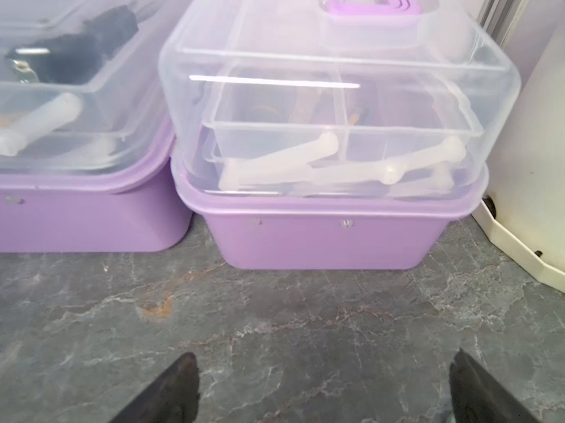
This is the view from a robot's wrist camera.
**Question:** please estimate depth for pixel (379, 32)
No need to be exact.
**Answer:** Around 5 inches.

**Question:** which is deeper pixel (413, 254) or pixel (215, 133)
**Answer:** I'd go with pixel (413, 254).

**Question:** quick q: pixel (487, 228) under 5 inches from the cam? Yes or no?
**Answer:** no

